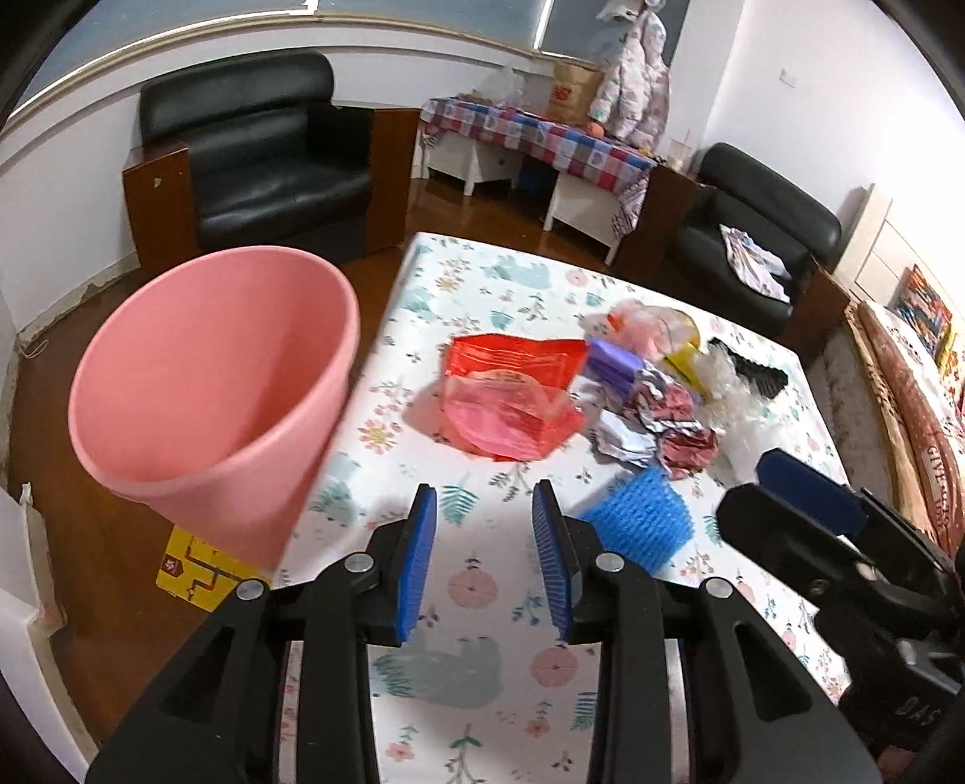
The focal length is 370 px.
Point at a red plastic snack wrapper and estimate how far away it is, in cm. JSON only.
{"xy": [507, 401], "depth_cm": 23.1}
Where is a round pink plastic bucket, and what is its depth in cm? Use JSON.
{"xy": [209, 390], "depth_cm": 28.8}
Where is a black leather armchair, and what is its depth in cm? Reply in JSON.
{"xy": [742, 194], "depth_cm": 123.6}
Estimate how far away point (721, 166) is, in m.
1.262
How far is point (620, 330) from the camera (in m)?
0.287
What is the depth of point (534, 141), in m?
1.368
